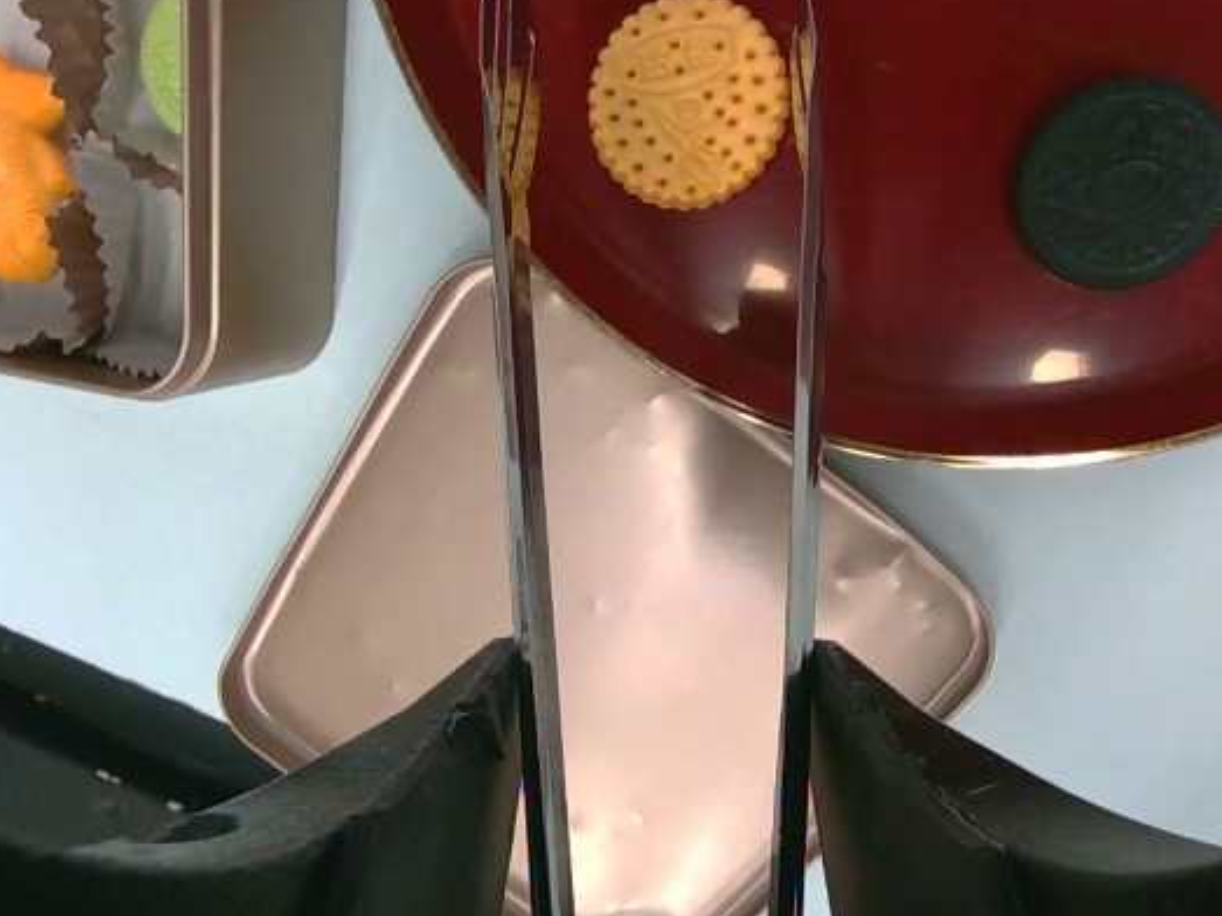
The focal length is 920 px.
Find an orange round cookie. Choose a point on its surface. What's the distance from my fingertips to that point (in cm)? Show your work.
Where the fingertips would meet: at (664, 654), depth ≈ 14.9 cm
Orange round cookie: at (690, 94), depth ≈ 21.5 cm
Forward = object depth - fingertip depth = 21.5 - 14.9 = 6.6 cm
Right of the fingertips ≈ 0.6 cm
Down from the fingertips ≈ -12.5 cm
Total distance = √(forward² + right² + down²) = √(6.6² + 0.6² + (-12.5)²) = 14.1 cm
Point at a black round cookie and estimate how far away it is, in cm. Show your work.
Pixel: (1132, 169)
Edge pixels: (1056, 114), (1194, 253)
Size in pixels = √((1194 - 1056)² + (253 - 114)²) = 196 px
Actual size ≈ 4.4 cm
Depth = focal length · actual size / size in pixels = 920 · 4.4 / 196 = 20.7 cm
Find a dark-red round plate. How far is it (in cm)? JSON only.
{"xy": [966, 356], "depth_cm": 22.9}
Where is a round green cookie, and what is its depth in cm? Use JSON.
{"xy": [160, 31], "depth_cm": 23.6}
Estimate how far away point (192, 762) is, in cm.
33.1
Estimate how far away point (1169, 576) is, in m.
0.24
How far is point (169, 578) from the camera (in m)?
0.30
